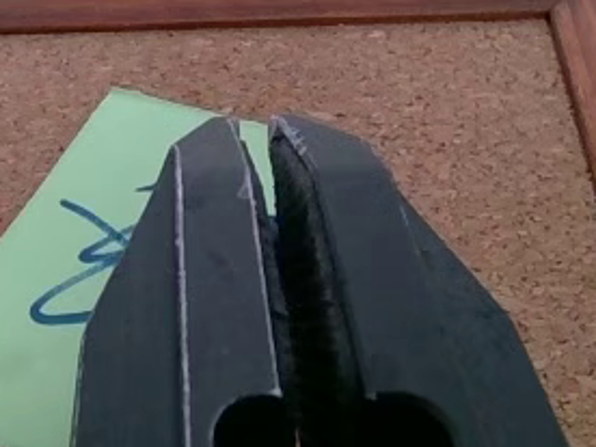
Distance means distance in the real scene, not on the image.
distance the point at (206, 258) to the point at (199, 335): 0.8 centimetres
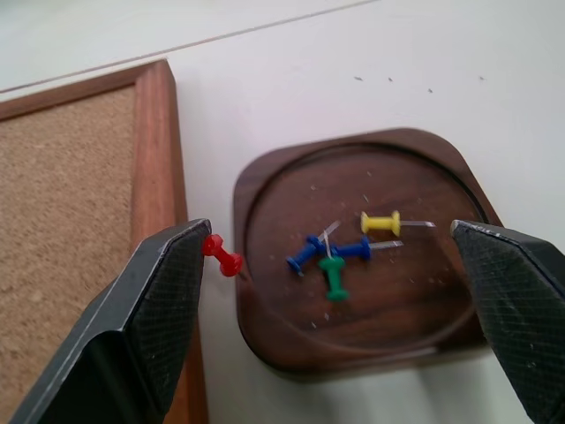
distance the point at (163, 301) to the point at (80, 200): 10.4 centimetres
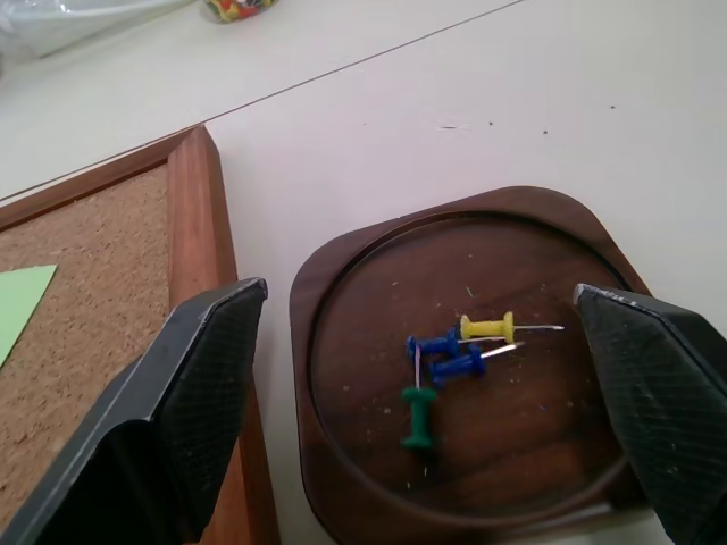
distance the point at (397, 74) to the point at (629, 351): 18.9 centimetres
